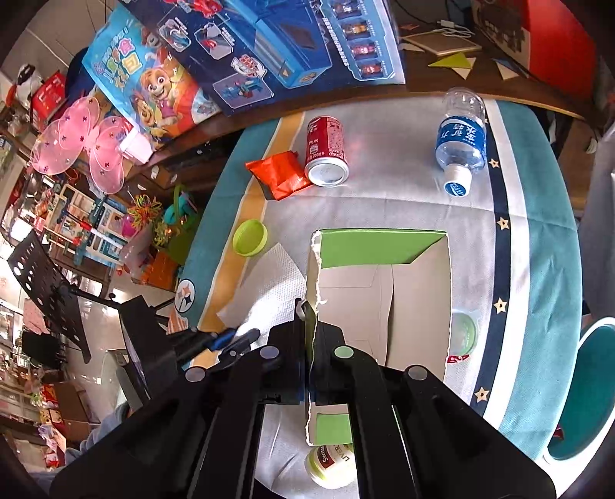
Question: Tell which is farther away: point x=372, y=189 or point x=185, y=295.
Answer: point x=185, y=295

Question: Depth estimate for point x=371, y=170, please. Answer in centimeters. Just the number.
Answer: 30

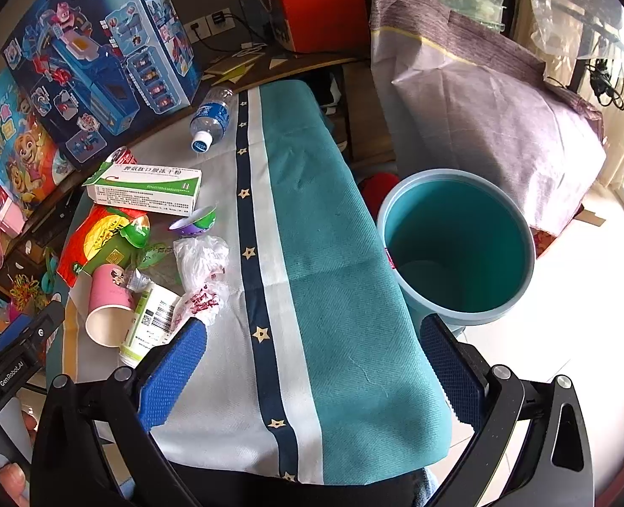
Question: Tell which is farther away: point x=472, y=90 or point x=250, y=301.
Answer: point x=472, y=90

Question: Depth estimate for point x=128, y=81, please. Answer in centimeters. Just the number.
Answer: 37

